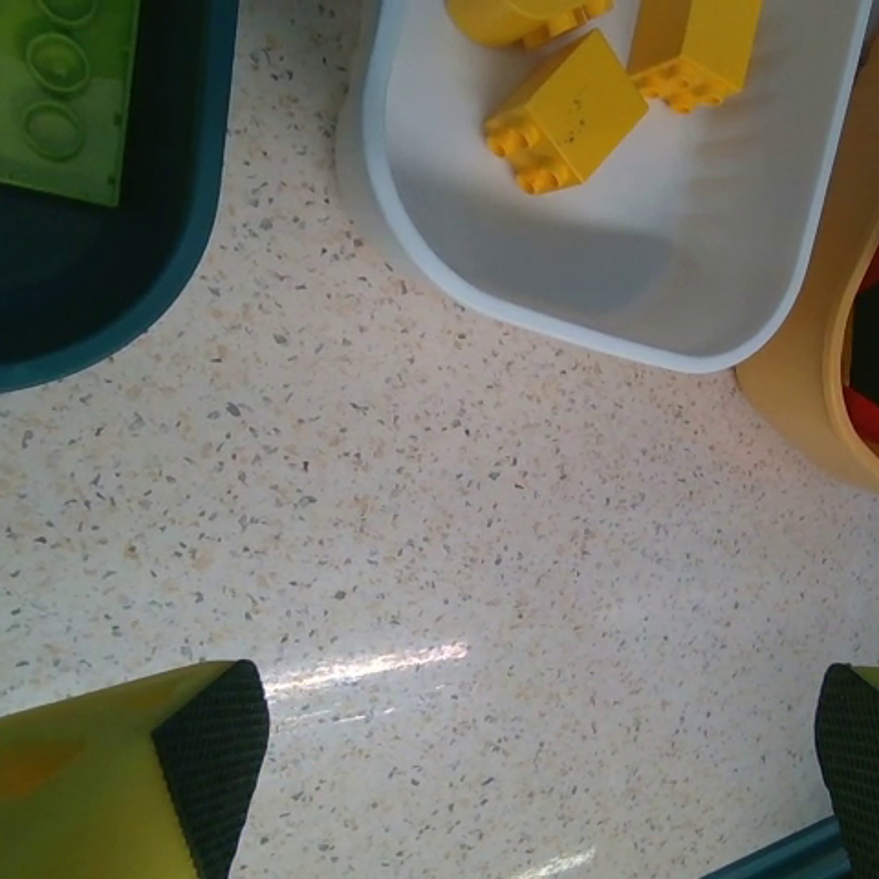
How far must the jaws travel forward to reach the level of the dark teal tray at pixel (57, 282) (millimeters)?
Close to 117 mm.

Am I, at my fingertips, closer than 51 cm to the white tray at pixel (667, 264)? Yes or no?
yes

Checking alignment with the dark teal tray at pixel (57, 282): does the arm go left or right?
Left, no doubt.

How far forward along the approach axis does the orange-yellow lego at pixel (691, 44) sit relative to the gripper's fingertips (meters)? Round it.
Something like 0.22 m.

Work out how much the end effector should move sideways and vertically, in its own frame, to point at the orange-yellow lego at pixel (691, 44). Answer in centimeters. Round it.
Go 5 cm right and 8 cm up.

